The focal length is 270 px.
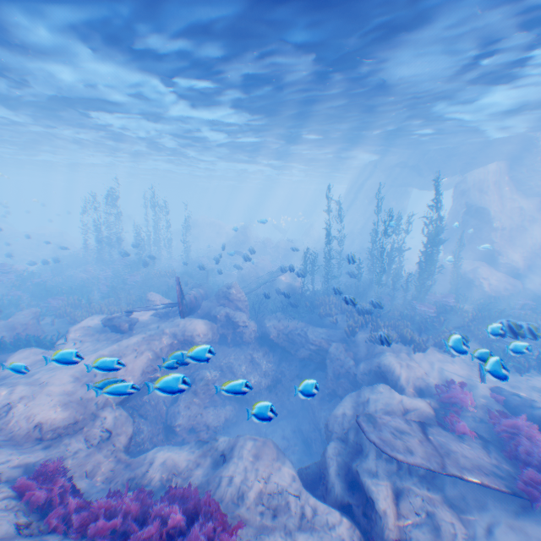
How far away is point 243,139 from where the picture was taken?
23.8 meters

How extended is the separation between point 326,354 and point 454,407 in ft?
18.3

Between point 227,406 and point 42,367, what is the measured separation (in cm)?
847

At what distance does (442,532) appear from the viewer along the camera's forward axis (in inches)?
230

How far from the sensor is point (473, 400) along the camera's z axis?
977 centimetres

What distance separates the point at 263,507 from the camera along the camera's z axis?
22.0 feet

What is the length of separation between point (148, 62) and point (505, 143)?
25427 mm

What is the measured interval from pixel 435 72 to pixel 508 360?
44.2ft

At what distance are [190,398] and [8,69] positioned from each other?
17.9 m

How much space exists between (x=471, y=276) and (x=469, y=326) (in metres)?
6.04

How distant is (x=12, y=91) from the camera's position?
50.5 feet

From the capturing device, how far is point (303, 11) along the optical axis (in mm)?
8641

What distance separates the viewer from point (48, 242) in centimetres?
2003

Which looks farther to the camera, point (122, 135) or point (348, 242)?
point (348, 242)

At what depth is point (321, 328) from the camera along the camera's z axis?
15.0 meters

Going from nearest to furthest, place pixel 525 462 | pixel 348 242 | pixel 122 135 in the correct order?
pixel 525 462, pixel 122 135, pixel 348 242

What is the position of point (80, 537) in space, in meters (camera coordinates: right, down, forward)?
(-3.65, 5.13, 5.20)

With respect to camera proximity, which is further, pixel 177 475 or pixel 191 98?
pixel 191 98

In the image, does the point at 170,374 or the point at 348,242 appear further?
the point at 348,242

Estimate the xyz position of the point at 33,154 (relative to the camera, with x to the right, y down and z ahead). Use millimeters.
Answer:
(-29474, -14448, 33625)

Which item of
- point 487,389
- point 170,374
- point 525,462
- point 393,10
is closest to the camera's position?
point 170,374

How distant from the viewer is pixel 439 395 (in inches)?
385

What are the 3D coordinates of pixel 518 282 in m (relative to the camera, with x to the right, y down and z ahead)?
(17.18, 0.85, 18.73)
